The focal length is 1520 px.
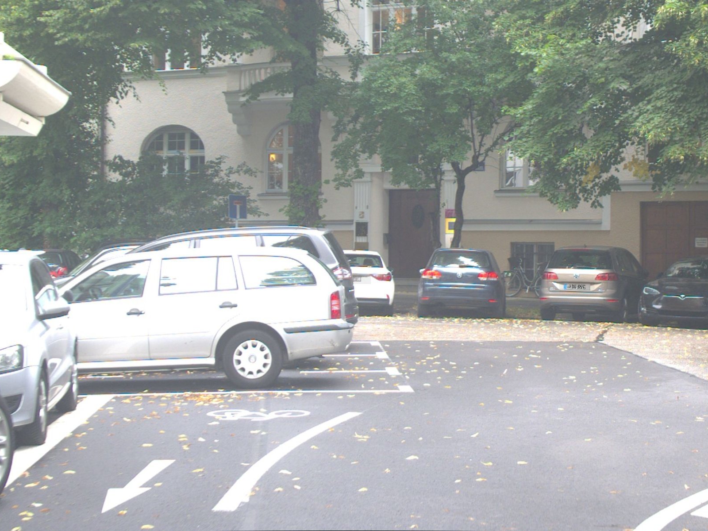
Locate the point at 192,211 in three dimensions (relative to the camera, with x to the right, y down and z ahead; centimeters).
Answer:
(-405, -135, 3794)

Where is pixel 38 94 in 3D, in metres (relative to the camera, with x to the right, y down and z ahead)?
(-4.43, -2.38, 21.22)

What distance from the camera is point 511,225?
41.4 meters

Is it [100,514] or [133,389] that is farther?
[133,389]

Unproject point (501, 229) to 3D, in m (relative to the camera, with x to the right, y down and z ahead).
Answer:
(4.05, -0.98, 41.61)

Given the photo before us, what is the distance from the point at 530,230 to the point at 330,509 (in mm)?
33253

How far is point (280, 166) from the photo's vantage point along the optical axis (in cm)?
4521

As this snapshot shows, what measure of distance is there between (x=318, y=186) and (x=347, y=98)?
107 inches

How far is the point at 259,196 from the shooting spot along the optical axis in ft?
125

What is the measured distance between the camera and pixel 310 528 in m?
7.86

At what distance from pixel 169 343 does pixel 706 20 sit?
575 inches

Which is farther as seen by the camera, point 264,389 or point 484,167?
point 484,167

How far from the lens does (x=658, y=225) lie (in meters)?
39.8

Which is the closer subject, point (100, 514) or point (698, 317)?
point (100, 514)

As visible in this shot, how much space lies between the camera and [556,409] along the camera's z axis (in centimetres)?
1377

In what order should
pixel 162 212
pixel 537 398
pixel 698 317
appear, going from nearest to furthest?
pixel 537 398 < pixel 698 317 < pixel 162 212

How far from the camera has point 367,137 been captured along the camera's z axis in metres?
43.6

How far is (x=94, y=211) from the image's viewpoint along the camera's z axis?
38892 mm

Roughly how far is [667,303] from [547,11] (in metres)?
6.55

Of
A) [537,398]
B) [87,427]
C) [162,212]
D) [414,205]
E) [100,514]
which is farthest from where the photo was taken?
[414,205]

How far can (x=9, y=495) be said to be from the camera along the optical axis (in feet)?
28.1

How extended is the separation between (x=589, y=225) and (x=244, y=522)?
33.1 metres

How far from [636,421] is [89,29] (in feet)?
75.5
